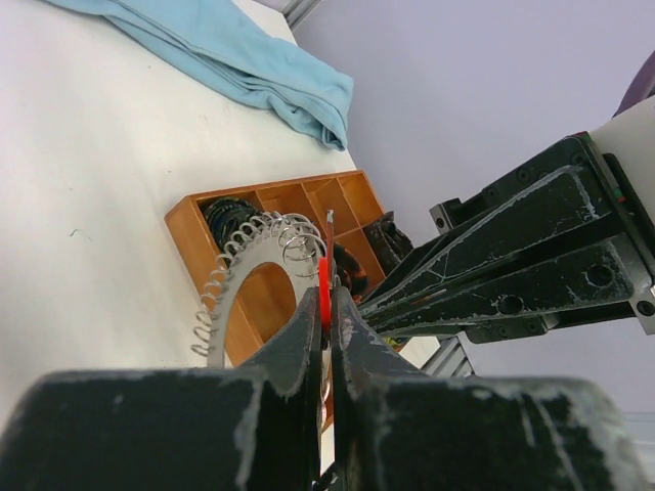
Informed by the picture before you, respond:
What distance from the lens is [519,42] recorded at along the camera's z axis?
61.2 cm

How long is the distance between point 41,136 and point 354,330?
374 mm

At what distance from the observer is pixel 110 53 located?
0.434 meters

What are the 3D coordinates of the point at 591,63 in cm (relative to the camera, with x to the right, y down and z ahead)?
(36.9, -26.0, 56.6)

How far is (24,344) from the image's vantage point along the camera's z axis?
0.910ft

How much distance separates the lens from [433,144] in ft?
2.347

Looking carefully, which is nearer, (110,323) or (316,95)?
(110,323)

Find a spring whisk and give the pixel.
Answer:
(233,274)

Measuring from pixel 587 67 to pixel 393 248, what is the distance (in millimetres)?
382

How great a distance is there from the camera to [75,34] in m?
0.410

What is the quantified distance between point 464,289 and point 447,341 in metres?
0.631

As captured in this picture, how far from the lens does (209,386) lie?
34 mm

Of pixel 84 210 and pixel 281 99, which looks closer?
pixel 84 210

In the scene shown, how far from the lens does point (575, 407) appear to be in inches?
1.28

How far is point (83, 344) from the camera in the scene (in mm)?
304

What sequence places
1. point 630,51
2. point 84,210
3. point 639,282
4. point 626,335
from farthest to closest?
1. point 626,335
2. point 630,51
3. point 84,210
4. point 639,282

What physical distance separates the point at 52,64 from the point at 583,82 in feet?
2.186

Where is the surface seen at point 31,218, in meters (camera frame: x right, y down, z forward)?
(-0.240, -0.021, 0.313)
